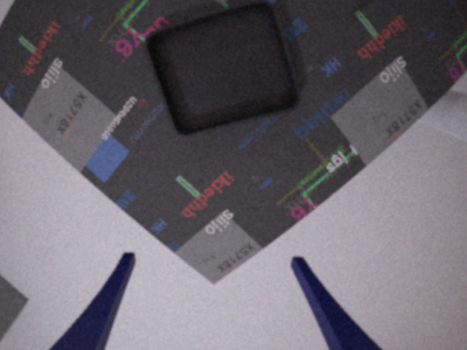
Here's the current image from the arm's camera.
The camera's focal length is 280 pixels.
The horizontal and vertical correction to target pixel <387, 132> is 275 millimetres right and 64 millimetres up.
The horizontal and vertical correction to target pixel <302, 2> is 129 millimetres right and 237 millimetres up.
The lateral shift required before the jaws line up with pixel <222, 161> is 23 millimetres right.
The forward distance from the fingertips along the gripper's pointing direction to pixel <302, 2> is 239 millimetres.
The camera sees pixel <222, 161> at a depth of 412 millimetres.
